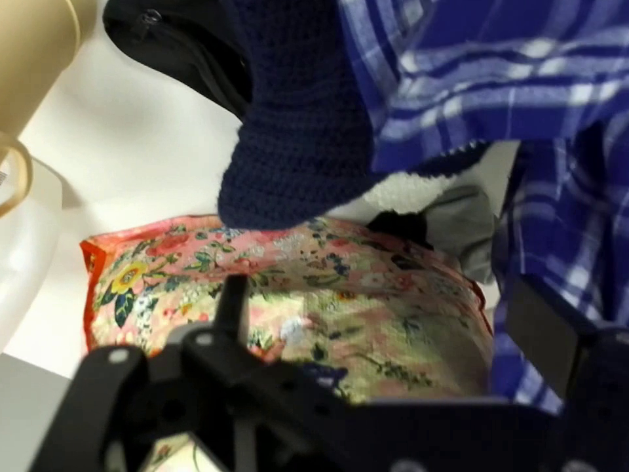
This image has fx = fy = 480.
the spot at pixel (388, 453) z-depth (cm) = 7.3
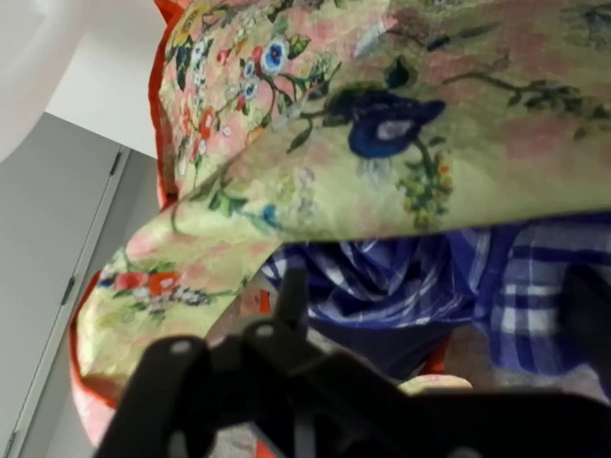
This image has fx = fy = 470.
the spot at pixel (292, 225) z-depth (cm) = 14.5
